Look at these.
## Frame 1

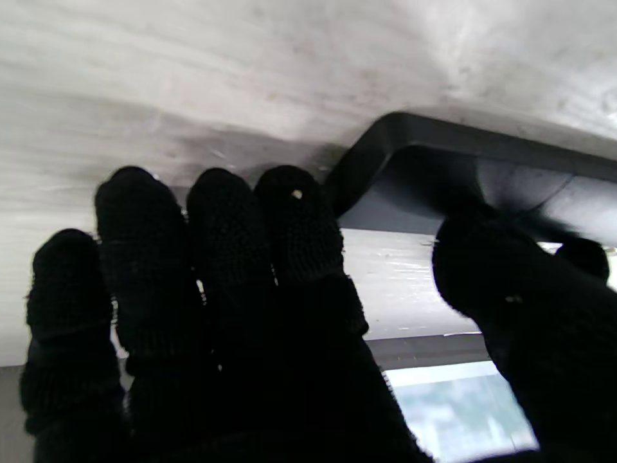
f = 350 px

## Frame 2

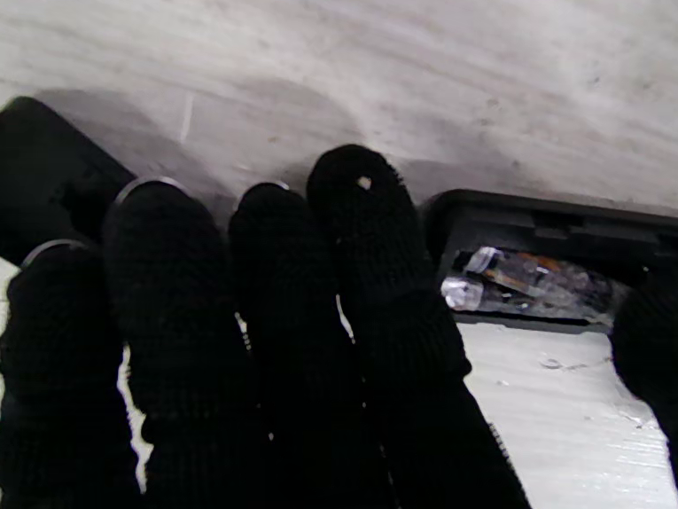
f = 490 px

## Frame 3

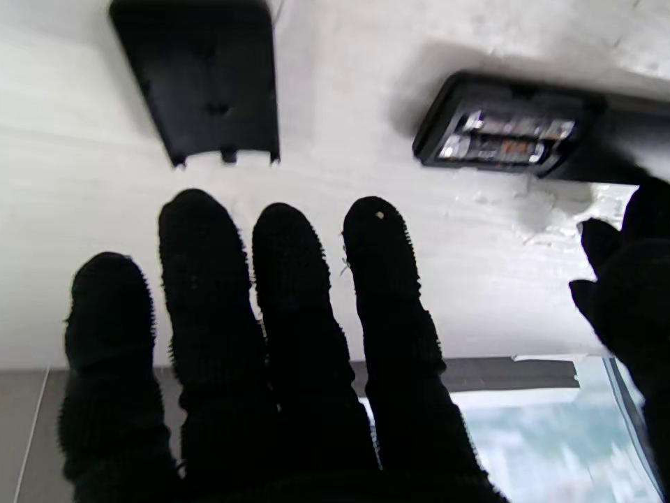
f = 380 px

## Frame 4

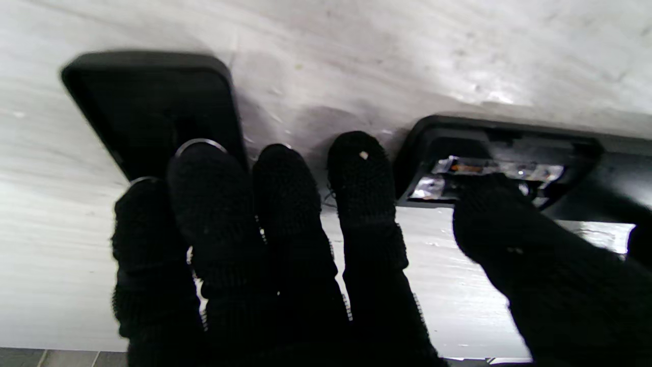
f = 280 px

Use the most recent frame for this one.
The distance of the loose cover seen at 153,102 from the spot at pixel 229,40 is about 2.2 centimetres.
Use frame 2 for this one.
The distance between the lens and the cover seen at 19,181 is 9.1 centimetres.
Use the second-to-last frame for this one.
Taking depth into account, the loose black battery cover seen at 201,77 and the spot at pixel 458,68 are 7.7 centimetres apart.
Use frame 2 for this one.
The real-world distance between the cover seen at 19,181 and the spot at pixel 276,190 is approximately 4.7 centimetres.
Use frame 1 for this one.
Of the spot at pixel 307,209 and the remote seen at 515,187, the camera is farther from the remote seen at 515,187.
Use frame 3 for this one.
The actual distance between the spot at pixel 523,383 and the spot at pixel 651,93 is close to 64.1 centimetres.
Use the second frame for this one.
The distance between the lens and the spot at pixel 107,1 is 7.4 centimetres.
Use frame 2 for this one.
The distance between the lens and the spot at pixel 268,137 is 9.2 centimetres.
